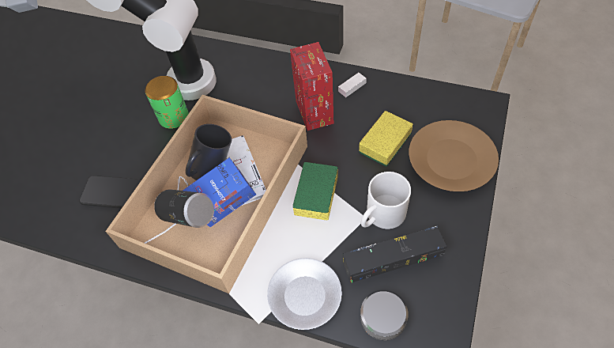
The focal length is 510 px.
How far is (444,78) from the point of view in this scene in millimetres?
2365

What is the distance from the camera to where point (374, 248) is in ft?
3.23

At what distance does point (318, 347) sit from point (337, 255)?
32.31 inches

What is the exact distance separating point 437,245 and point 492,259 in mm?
997

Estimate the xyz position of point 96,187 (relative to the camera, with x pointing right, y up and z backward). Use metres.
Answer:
(-0.468, -0.029, -1.143)

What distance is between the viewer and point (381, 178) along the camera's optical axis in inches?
40.67

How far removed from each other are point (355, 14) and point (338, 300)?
2.00m

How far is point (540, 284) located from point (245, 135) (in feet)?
4.04

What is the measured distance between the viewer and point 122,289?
1.89m

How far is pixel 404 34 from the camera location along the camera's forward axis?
2543 mm

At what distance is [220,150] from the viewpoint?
103.8 cm

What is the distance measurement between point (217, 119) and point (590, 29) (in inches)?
82.43

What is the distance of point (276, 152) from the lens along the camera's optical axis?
117.1 centimetres

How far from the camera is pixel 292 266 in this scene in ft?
3.28

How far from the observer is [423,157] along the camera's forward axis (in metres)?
1.13

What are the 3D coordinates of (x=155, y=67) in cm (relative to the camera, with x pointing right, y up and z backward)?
(-39.9, 27.9, -135.3)

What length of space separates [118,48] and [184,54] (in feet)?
1.05

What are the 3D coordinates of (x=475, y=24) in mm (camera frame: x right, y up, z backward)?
(834, 742, -2553)
